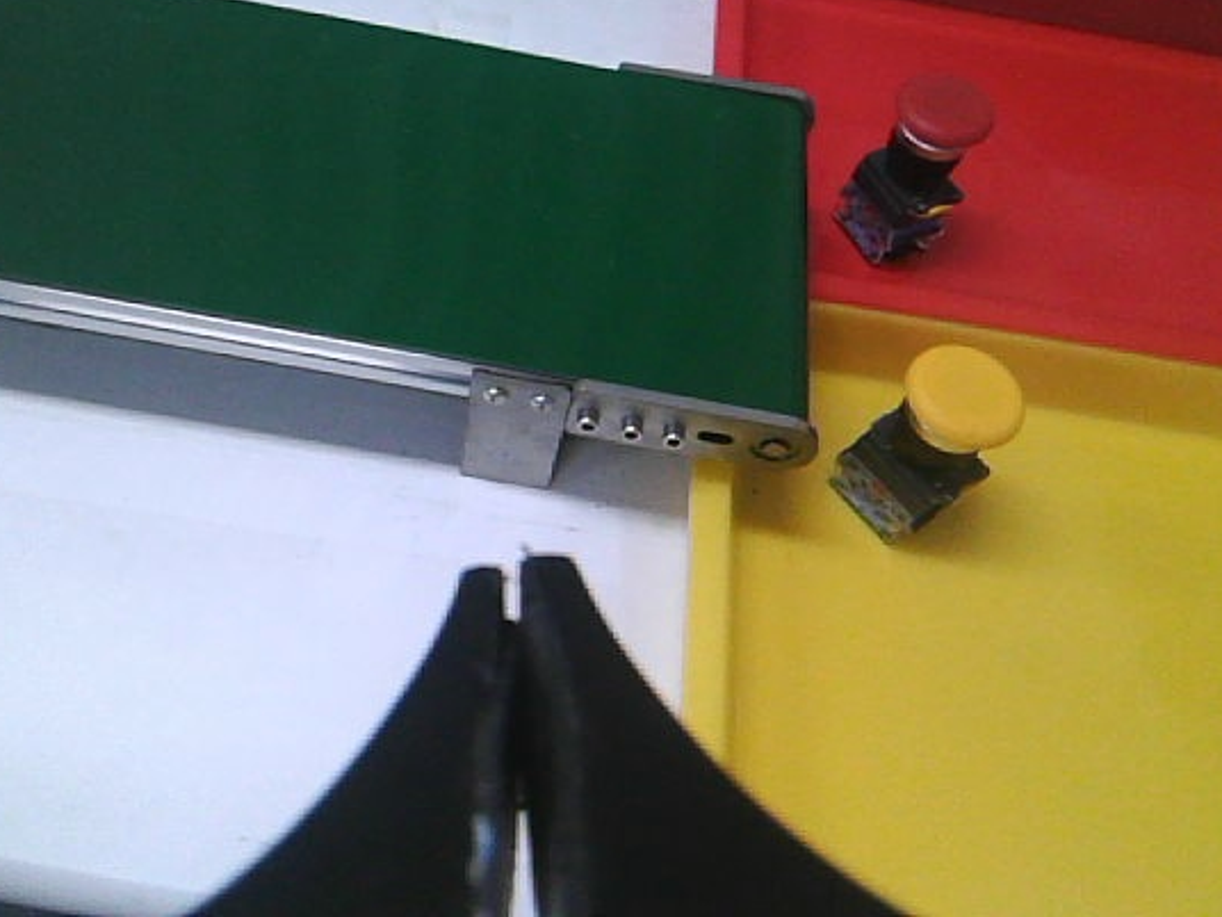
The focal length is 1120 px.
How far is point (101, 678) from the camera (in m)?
0.363
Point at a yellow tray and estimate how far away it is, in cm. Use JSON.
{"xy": [988, 705], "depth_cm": 38.1}
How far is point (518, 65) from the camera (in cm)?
43.8
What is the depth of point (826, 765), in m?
0.365
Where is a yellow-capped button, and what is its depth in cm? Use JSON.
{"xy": [963, 398], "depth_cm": 36.1}
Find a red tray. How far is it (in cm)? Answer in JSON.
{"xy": [1095, 231], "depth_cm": 51.1}
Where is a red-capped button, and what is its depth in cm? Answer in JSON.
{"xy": [949, 117], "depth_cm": 43.3}
